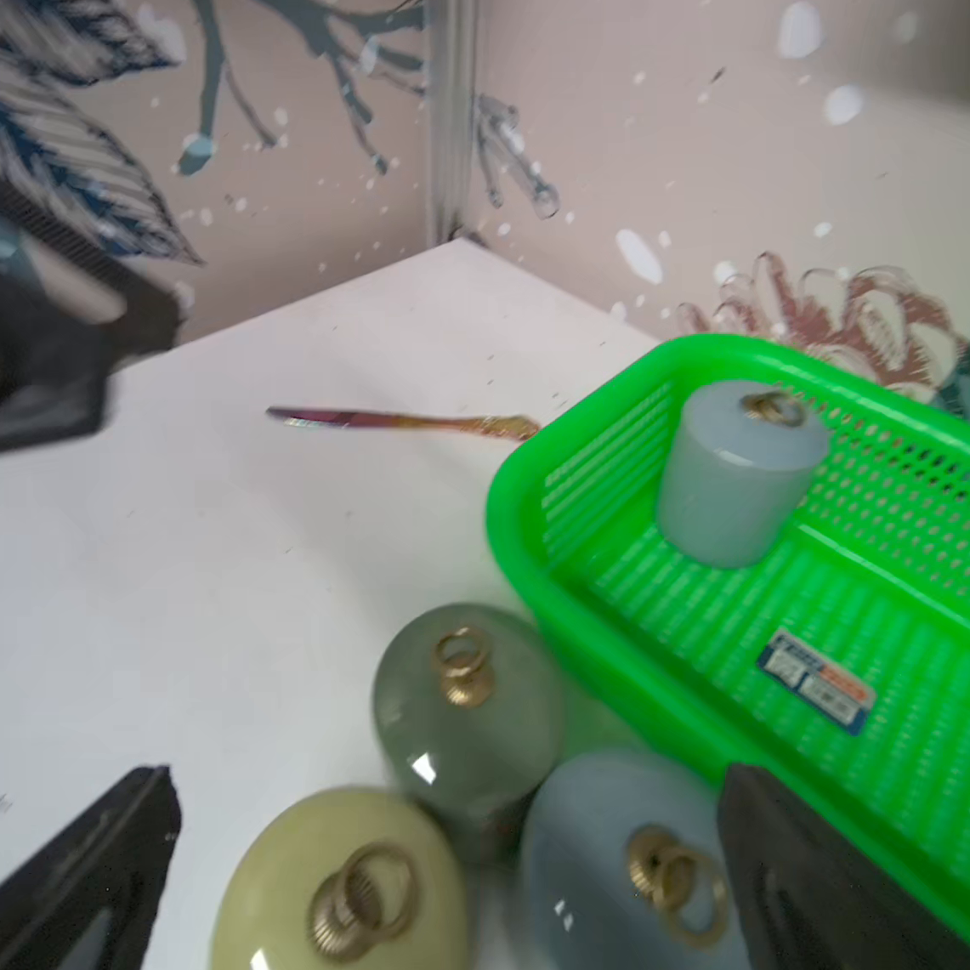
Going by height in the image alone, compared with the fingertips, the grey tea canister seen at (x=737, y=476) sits higher.
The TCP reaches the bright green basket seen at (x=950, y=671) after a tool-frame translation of 11in to the right, 6in down and 7in forward.
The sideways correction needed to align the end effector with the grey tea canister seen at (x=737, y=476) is 6in to the right.
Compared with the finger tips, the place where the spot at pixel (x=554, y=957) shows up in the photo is lower.
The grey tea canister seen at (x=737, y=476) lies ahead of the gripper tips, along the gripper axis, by 9in.
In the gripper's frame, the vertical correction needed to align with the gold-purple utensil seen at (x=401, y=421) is 4in down.
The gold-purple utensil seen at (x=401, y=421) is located 16in from the end effector's fingertips.
